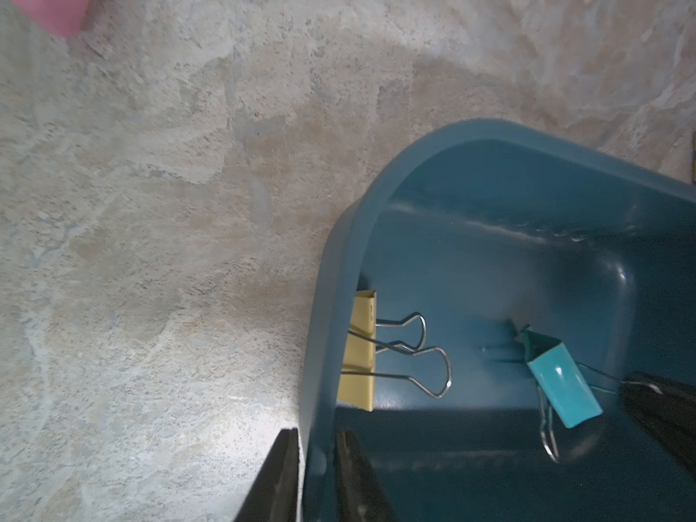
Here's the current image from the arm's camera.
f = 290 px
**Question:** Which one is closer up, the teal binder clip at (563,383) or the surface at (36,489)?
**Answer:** surface at (36,489)

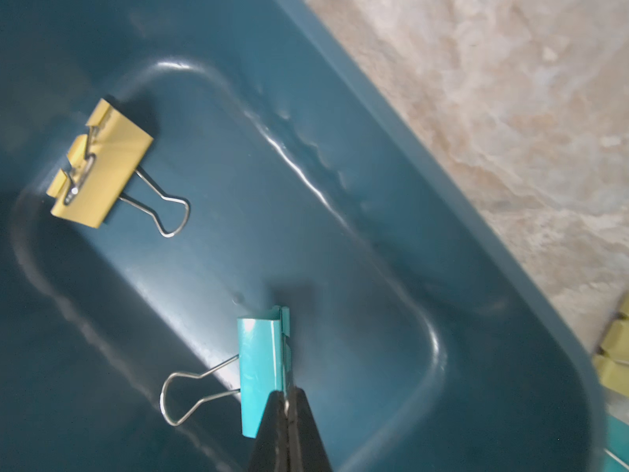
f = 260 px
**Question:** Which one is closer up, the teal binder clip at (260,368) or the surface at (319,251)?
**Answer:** teal binder clip at (260,368)

